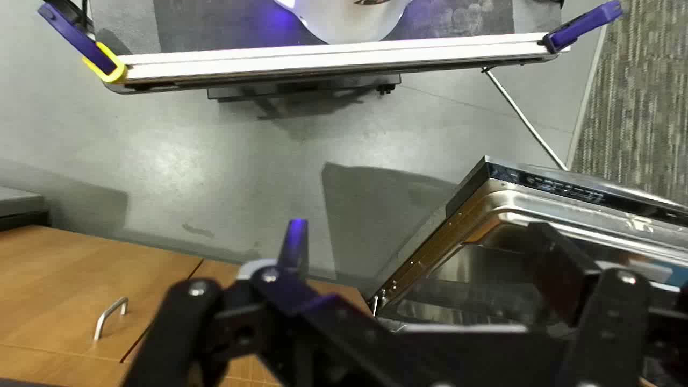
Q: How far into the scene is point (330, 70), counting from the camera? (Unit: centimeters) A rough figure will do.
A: It's about 50cm away.
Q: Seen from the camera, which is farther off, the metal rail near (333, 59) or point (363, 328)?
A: The more distant is the metal rail near (333, 59).
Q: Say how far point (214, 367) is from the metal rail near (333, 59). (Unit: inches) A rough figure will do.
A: Somewhere around 18in.
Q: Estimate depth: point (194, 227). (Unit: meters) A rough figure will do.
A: Somewhere near 1.24m.
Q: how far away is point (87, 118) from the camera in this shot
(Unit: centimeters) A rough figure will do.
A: Somewhere near 118cm.
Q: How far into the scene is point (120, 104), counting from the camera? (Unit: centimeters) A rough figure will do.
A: The depth is 119cm.
